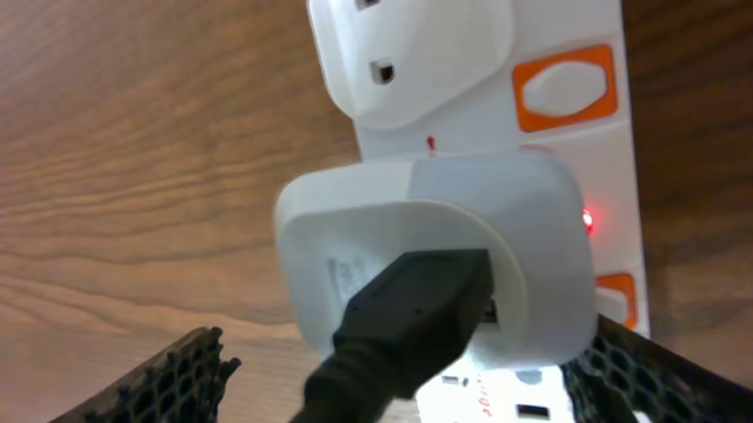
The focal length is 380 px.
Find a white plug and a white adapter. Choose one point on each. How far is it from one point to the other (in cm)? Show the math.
White plug: pixel (408, 51), depth ≈ 9.1 cm
White adapter: pixel (367, 212), depth ≈ 7.3 cm
Difference in the image plane ≈ 4.0 cm
Depth difference = 9.1 − 7.3 = 1.8 cm
Straight-line distance = √(difference in the image plane² + depth difference²) = √(4.0² + 1.8²) = 4.4 cm
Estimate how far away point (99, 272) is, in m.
0.23
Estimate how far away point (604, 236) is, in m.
0.09
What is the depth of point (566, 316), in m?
0.07
